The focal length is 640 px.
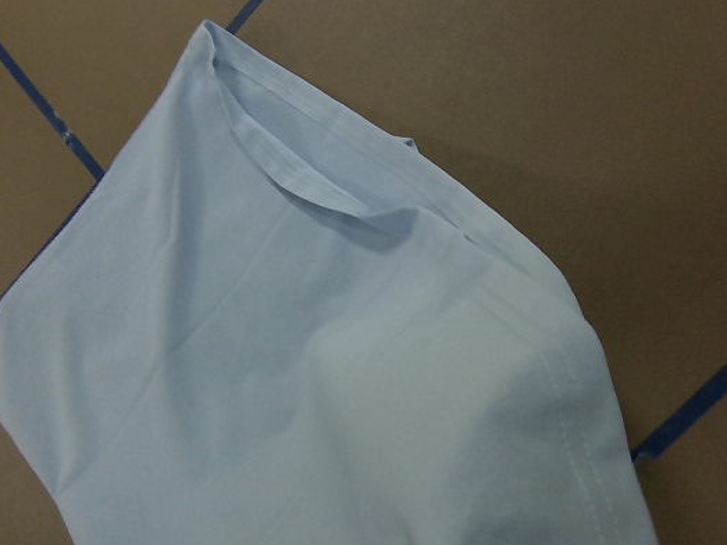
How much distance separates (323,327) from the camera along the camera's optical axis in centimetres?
38.9

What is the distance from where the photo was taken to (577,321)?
1.054 feet

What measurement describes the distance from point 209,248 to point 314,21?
177 millimetres

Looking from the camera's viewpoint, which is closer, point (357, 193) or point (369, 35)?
point (357, 193)

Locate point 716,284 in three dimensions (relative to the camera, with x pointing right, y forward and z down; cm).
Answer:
(18.5, 33.4, 0.6)

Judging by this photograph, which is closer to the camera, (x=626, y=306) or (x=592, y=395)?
(x=592, y=395)

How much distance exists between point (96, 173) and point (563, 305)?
370mm

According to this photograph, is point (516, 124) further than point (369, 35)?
No

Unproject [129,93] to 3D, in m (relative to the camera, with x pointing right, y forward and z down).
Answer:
(-0.184, 0.505, -0.141)

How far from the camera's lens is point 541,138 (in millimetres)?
380

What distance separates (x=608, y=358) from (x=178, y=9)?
1.334 ft

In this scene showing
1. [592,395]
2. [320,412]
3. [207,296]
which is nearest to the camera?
[592,395]

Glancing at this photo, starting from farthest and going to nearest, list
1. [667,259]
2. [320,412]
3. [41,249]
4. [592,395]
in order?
[41,249]
[320,412]
[667,259]
[592,395]

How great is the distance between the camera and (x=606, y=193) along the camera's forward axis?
36.1cm

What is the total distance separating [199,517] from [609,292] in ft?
0.894

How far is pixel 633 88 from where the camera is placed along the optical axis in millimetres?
364

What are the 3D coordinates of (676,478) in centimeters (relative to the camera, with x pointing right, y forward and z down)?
(16.0, 32.9, 10.5)

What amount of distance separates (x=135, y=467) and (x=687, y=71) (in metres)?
0.411

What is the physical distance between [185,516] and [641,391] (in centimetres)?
27.4

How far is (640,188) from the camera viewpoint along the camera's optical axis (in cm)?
35.4

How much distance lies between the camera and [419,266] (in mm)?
369

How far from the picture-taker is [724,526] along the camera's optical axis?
31.9 cm

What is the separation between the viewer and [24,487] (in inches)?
19.01
